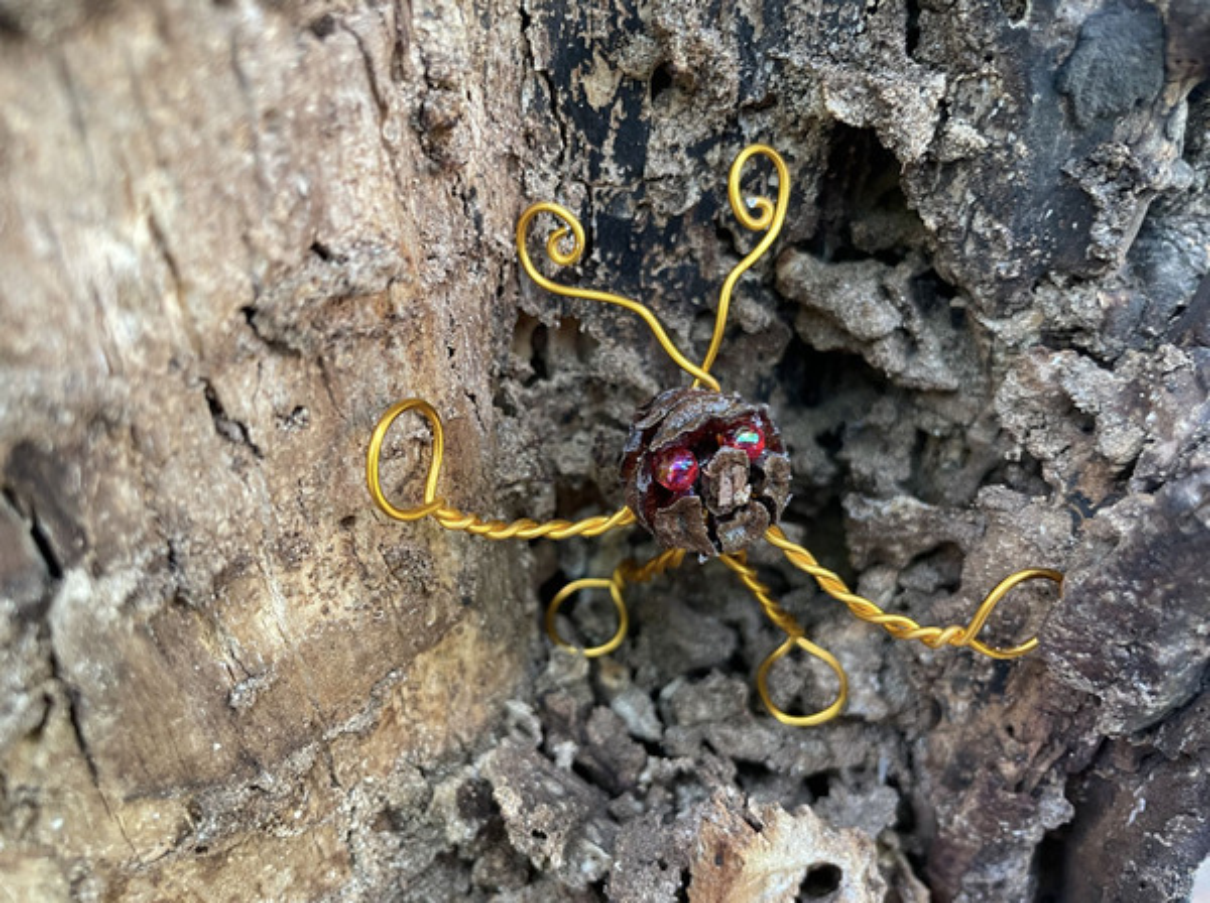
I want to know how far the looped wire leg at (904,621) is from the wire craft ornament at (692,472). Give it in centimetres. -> 3.0cm.
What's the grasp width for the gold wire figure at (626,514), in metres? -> 0.073m.
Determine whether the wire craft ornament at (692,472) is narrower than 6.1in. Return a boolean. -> True
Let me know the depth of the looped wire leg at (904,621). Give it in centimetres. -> 15.9cm.
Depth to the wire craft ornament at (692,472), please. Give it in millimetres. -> 151mm.
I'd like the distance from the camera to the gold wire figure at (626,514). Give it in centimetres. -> 15.7cm.
